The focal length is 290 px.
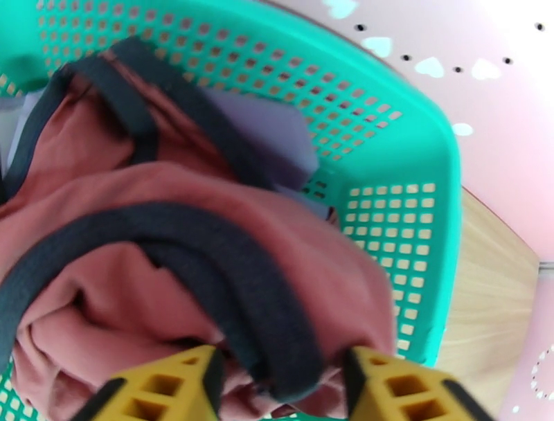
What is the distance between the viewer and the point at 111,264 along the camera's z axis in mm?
91

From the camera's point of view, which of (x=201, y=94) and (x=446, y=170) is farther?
(x=446, y=170)

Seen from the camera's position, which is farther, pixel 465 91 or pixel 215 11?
pixel 465 91

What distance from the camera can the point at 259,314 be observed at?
8.3 cm

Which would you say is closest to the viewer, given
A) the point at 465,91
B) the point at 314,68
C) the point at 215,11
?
the point at 215,11

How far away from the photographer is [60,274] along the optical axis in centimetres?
8.4

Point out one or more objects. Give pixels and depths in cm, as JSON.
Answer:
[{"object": "grey-lavender shirt", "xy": [266, 131], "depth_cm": 16.8}, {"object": "basket", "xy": [388, 208], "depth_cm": 20.4}]

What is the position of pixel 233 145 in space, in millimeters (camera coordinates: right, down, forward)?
(-26, -40, 156)

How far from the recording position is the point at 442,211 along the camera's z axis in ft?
0.546

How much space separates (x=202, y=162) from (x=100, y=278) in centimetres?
9.1

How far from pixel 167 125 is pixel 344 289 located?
0.410ft

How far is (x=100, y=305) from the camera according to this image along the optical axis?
0.088 m

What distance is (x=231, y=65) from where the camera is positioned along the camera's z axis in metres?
0.147

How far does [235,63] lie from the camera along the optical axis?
0.477 feet

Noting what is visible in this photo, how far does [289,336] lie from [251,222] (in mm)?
39

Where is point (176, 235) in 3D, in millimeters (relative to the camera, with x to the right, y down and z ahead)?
(-35, 6, 94)

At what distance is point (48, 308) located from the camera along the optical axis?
8.1 cm

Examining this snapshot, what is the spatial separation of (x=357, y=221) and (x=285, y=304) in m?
0.156
